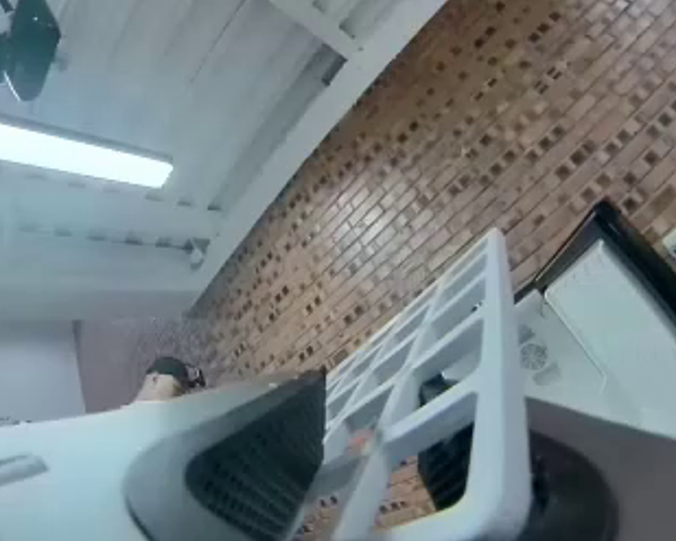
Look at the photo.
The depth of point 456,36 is 119 cm.
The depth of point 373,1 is 151 cm.
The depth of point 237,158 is 212 cm.
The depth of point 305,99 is 192 cm.
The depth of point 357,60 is 156 cm.
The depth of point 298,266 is 179 cm.
